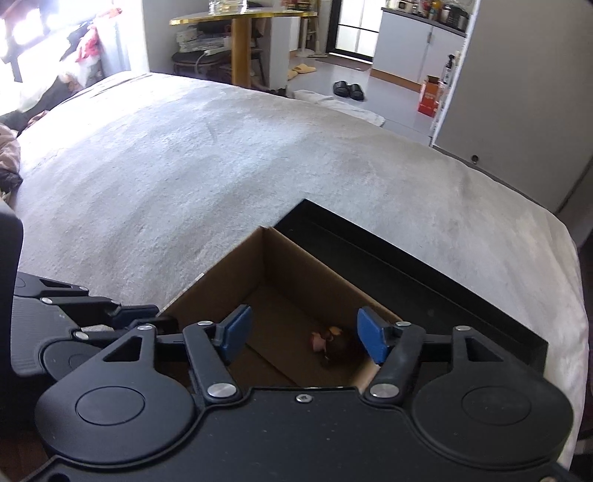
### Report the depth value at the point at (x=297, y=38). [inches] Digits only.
90.4

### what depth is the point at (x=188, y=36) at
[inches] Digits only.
43.6

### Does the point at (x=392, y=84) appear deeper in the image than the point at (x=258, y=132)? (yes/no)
yes

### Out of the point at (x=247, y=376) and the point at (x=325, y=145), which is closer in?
point at (x=247, y=376)

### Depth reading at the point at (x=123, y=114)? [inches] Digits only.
22.9

